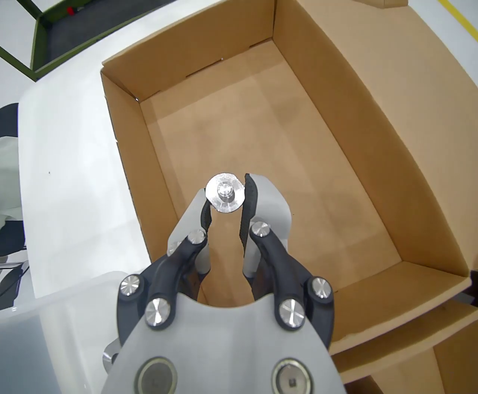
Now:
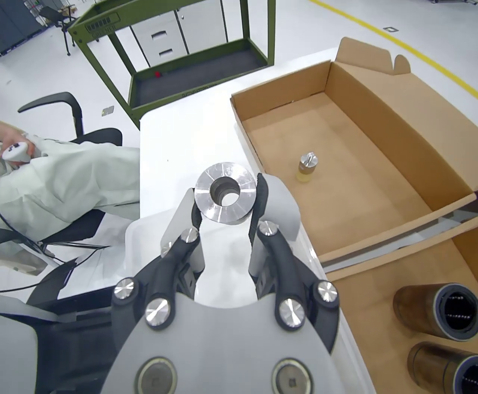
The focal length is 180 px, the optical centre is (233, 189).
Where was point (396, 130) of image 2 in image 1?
[369, 133]
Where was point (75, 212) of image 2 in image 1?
out of view
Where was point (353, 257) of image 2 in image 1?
hidden
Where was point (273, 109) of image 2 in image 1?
[191, 75]
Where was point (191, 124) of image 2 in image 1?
[78, 105]
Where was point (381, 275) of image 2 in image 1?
hidden
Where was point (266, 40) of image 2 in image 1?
out of view
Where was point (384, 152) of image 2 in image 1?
[348, 158]
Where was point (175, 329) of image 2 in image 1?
on the gripper
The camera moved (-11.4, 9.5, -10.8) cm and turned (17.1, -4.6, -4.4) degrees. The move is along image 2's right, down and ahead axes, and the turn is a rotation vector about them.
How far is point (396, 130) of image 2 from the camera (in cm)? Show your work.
Match in image 1: (369, 133)
Lens distortion: too large to triangulate
Estimated depth ≈ 25.3 cm
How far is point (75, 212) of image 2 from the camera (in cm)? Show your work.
Match in image 1: out of view, so can't triangulate
Estimated depth ≈ 46.9 cm
